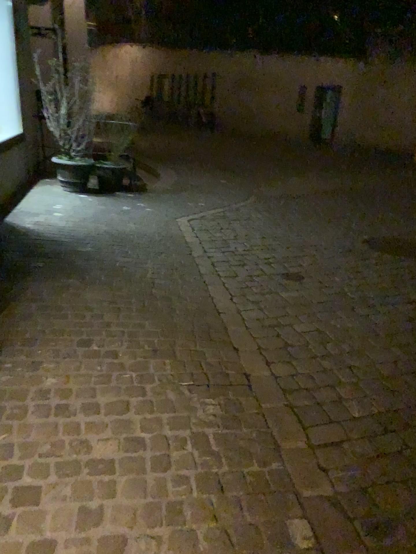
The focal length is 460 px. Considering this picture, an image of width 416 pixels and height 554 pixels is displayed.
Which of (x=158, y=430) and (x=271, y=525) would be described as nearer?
(x=271, y=525)

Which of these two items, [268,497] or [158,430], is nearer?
[268,497]

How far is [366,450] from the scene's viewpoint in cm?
190

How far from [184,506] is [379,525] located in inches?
26.3

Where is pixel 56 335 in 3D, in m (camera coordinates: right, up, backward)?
(-0.83, -0.35, -2.51)

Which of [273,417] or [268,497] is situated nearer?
[268,497]

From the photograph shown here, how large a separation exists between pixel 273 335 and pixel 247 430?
925mm

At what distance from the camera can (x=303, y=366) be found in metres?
2.48

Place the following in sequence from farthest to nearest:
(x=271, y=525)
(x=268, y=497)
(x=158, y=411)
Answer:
(x=158, y=411)
(x=268, y=497)
(x=271, y=525)

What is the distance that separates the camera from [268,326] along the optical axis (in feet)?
9.51

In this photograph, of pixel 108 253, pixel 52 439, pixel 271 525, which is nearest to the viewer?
pixel 271 525

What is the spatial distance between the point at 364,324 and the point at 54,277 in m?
2.15

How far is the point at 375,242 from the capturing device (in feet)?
15.8

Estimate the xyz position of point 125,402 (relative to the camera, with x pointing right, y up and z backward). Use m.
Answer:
(-0.36, -0.59, -2.03)

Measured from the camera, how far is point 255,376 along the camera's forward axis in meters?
2.34

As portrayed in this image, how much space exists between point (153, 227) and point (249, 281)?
1.59 meters

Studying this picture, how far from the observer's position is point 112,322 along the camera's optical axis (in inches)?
107

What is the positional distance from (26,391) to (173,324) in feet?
3.24

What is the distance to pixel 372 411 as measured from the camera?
213cm

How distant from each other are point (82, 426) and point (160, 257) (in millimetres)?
2236

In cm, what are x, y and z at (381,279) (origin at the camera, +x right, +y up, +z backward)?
(142, -7, -373)

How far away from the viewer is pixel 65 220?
4.59 metres

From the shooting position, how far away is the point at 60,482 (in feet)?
5.22
